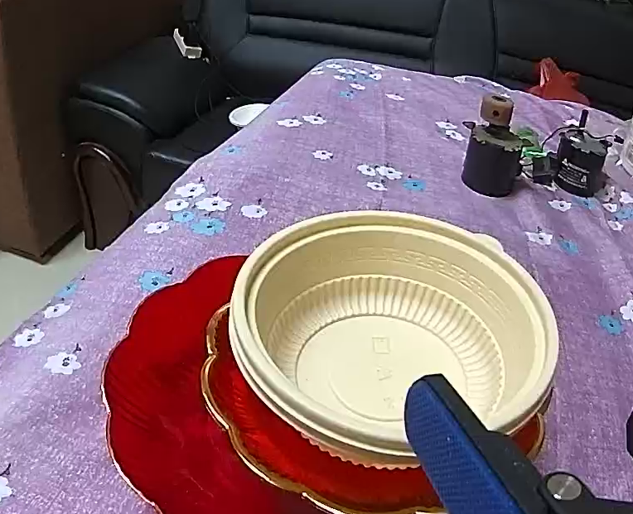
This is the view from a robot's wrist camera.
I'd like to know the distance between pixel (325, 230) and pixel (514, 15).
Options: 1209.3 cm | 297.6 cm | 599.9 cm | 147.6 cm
147.6 cm
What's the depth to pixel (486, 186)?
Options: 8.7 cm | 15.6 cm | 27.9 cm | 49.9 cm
49.9 cm
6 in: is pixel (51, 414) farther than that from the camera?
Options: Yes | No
Yes
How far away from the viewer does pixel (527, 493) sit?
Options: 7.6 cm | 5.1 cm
7.6 cm
